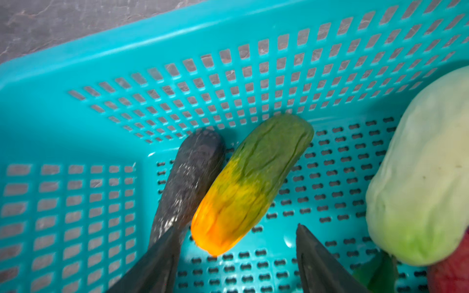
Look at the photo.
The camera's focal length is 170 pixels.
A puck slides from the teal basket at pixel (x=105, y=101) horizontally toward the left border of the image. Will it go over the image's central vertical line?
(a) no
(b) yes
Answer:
(a) no
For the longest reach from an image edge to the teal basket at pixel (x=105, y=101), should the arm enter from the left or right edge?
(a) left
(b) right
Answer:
(b) right
